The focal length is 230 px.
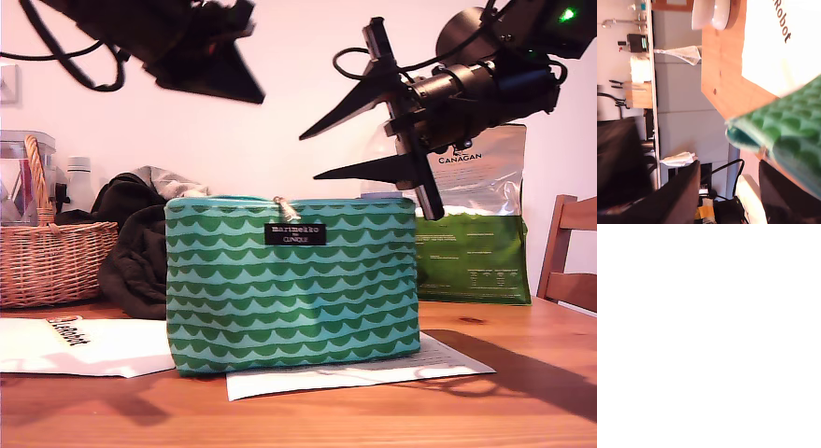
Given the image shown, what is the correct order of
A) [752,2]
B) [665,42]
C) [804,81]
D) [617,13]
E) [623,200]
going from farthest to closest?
[617,13]
[665,42]
[752,2]
[804,81]
[623,200]

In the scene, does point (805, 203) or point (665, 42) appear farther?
point (665, 42)

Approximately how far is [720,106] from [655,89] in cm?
145.8

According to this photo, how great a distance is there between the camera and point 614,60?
2.388 metres

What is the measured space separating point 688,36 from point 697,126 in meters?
0.826

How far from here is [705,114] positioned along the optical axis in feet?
7.447

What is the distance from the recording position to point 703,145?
2377 millimetres

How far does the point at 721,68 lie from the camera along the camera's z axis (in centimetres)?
70.1

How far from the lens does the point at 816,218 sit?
6.4cm

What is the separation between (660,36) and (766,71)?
1.706 m

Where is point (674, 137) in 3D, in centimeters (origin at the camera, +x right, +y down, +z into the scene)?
(-33.1, 24.8, 228.2)

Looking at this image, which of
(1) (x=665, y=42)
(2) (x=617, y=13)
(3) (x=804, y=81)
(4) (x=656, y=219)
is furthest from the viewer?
(2) (x=617, y=13)

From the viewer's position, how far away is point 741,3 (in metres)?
0.536

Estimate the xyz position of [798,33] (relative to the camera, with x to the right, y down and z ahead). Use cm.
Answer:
(13.0, -11.4, 33.7)

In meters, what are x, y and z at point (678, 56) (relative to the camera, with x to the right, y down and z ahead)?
(-0.244, -0.455, 1.972)

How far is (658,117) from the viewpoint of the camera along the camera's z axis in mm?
2180

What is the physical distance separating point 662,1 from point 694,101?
1.231 m

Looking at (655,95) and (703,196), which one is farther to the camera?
(655,95)

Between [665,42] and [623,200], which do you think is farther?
[665,42]

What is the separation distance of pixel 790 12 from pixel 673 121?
1940 millimetres

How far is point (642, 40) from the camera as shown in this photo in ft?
7.723

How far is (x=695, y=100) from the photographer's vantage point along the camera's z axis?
86.72 inches

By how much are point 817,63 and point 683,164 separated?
6.961 ft
